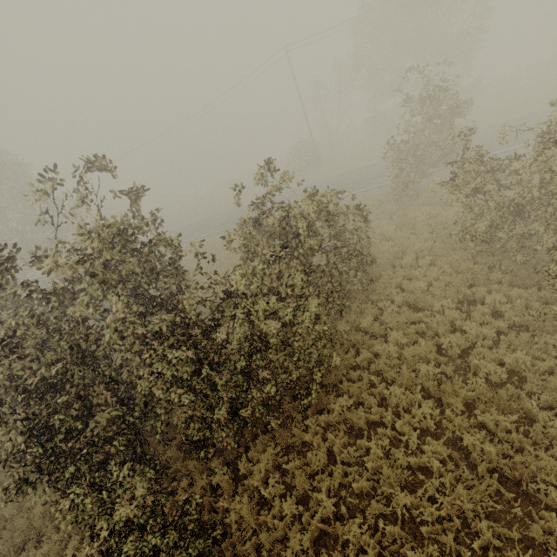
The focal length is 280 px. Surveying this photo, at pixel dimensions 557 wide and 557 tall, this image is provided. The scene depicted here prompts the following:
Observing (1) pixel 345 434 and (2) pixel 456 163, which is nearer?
(1) pixel 345 434

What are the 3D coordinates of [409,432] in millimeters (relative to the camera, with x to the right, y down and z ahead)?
(2928, 3454, 6227)

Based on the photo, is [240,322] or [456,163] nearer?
[240,322]

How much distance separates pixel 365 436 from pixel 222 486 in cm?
358

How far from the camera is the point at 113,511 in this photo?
4.98m

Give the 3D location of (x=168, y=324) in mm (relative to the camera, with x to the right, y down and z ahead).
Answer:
(-2440, 1013, 6172)

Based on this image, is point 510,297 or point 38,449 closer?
point 38,449

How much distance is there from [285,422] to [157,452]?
165 inches

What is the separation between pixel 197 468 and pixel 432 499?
5431 millimetres

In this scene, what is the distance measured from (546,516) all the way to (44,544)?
36.4ft

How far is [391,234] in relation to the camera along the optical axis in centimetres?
1335

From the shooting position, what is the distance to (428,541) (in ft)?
15.9

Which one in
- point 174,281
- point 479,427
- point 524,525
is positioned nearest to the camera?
point 524,525

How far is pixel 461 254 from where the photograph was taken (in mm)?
10297

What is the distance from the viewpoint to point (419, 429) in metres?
6.35

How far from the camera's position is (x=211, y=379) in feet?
22.7

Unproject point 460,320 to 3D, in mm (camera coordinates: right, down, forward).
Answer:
(5238, 1212, 8000)

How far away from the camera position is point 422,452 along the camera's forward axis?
5949 millimetres

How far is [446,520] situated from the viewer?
4969 mm

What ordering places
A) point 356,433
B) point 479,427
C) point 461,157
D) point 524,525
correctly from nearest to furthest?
point 524,525
point 479,427
point 356,433
point 461,157

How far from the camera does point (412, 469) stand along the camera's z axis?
578 cm

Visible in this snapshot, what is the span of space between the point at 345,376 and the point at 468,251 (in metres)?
6.94
